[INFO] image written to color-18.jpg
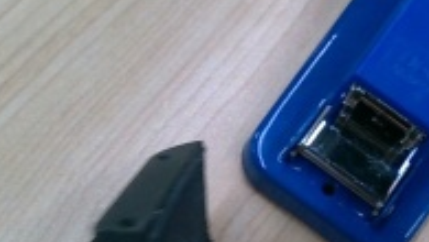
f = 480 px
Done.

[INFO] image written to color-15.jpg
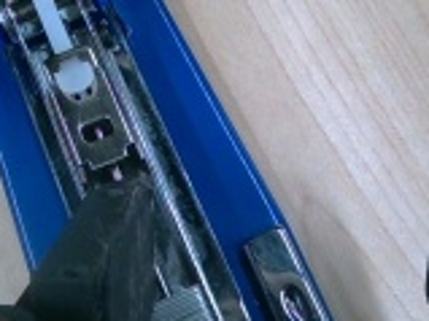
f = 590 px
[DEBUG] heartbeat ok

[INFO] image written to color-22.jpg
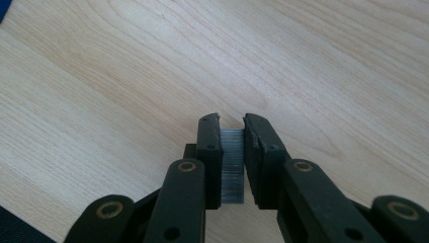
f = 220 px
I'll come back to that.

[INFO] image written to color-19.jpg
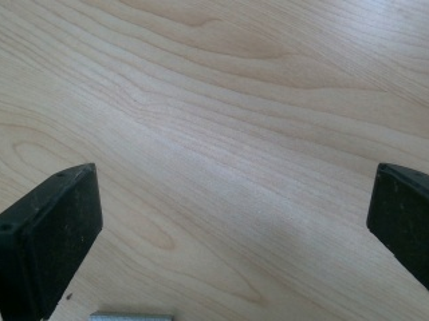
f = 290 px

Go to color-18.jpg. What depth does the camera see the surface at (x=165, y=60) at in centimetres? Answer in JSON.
{"answer_cm": 14.3}

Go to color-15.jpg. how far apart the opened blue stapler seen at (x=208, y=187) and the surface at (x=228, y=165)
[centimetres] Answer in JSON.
{"answer_cm": 0.7}

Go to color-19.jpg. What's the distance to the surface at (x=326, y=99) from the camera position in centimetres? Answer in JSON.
{"answer_cm": 16.7}

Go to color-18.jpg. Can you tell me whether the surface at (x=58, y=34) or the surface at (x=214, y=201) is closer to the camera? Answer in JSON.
{"answer": "surface at (x=214, y=201)"}

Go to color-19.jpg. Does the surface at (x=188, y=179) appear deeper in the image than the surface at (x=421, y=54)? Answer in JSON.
{"answer": false}

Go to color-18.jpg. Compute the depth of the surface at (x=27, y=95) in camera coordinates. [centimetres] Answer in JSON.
{"answer_cm": 13.9}

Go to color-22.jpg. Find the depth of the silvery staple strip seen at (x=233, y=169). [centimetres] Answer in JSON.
{"answer_cm": 9.6}

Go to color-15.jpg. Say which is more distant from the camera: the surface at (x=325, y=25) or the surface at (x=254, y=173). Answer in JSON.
{"answer": "surface at (x=325, y=25)"}

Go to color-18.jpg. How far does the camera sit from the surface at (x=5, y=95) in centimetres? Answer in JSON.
{"answer_cm": 13.9}

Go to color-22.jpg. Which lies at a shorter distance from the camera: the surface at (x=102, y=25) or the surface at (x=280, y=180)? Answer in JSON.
{"answer": "surface at (x=280, y=180)"}

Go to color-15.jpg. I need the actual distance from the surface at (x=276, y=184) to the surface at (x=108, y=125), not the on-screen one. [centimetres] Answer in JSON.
{"answer_cm": 4.4}

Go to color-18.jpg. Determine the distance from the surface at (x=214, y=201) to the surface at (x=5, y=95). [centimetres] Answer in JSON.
{"answer_cm": 6.3}

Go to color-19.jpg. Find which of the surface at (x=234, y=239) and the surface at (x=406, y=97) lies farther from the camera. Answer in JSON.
{"answer": "surface at (x=406, y=97)"}

